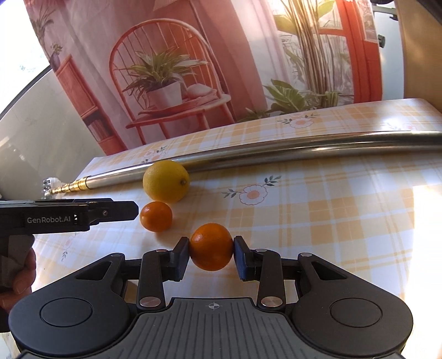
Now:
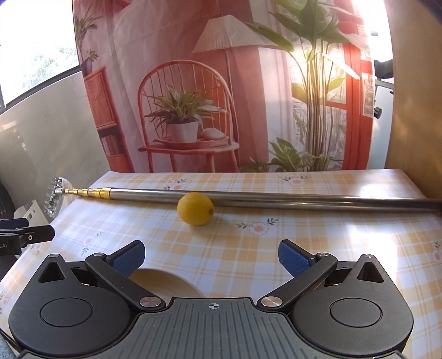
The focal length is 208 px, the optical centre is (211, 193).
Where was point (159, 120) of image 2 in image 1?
[138, 90]
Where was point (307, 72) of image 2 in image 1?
[288, 1]
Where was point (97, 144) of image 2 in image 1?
[87, 132]
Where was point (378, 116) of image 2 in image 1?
[382, 45]
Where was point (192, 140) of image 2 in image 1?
[178, 103]
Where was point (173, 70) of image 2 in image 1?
[138, 35]
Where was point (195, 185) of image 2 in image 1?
[175, 151]
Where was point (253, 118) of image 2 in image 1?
[238, 63]
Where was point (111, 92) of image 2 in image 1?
[84, 78]
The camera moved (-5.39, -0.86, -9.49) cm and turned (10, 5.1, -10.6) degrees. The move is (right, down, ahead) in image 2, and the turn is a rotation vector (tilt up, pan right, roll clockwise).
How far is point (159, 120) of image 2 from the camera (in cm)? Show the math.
Same point in image 1: (138, 90)
Lens distortion: too large to triangulate
Depth ≈ 79.8 cm
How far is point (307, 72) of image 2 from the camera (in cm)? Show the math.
Same point in image 1: (288, 1)
Lens distortion: too large to triangulate
Depth ≈ 51.4 cm
